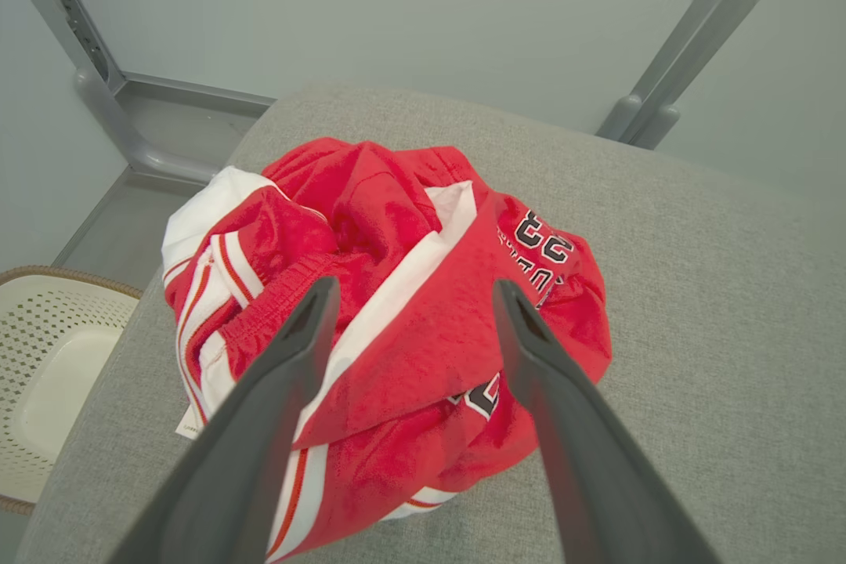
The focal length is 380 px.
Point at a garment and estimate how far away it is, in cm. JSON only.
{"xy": [411, 345], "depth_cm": 16.7}
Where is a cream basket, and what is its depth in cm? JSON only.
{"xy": [5, 338], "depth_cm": 49.1}
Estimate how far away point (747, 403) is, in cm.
25.0
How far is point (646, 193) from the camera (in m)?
0.34
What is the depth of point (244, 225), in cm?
21.0
